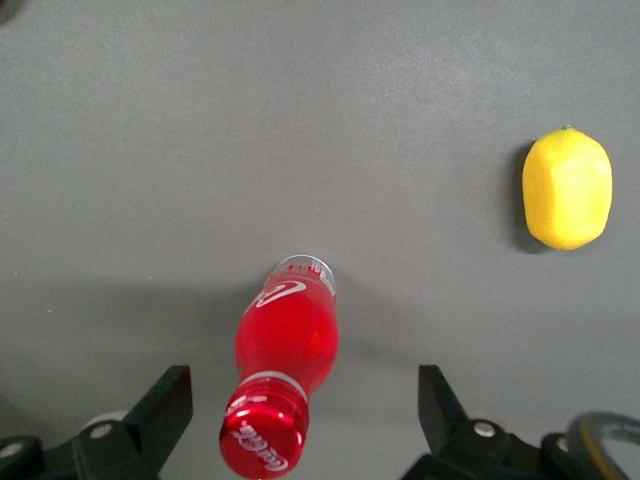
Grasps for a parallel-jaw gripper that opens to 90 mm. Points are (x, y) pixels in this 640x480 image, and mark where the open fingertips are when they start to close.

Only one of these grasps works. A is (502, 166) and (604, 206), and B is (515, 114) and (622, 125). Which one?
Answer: A

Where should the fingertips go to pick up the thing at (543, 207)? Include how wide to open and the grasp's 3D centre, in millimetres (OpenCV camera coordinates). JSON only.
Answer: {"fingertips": [[539, 128], [542, 253]], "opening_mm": 90, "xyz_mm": [156, -35, 276]}

